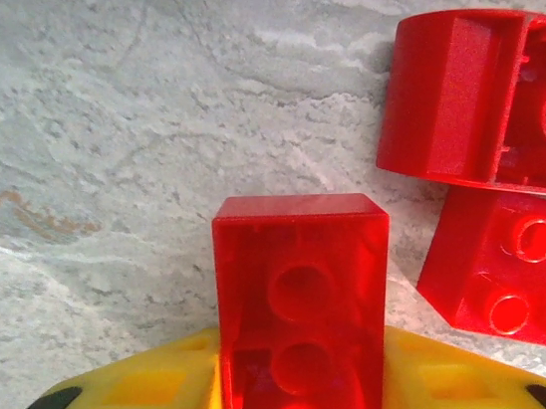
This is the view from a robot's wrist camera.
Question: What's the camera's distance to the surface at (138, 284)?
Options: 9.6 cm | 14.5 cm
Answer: 9.6 cm

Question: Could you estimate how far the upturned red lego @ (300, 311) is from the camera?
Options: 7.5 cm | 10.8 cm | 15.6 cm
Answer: 7.5 cm

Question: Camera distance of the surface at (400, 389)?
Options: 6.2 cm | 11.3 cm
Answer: 6.2 cm

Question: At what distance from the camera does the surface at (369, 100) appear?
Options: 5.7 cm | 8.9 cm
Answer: 8.9 cm

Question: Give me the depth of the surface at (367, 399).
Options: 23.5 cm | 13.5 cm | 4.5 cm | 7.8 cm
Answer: 7.8 cm

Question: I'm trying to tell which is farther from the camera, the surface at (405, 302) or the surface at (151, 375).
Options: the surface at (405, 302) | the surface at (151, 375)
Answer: the surface at (405, 302)

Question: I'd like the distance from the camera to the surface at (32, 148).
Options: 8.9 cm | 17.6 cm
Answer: 8.9 cm

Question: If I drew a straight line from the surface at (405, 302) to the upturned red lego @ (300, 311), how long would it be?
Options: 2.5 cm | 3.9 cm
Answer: 3.9 cm

